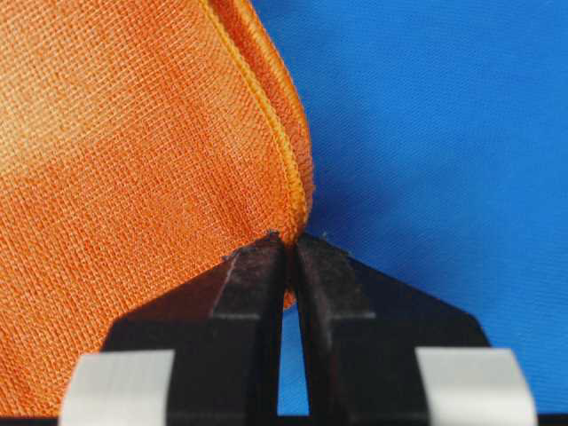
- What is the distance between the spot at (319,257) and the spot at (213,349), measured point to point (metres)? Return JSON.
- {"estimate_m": 0.050}
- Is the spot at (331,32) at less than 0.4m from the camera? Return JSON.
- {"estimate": true}
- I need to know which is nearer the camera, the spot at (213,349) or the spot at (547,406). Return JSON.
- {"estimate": "spot at (213,349)"}
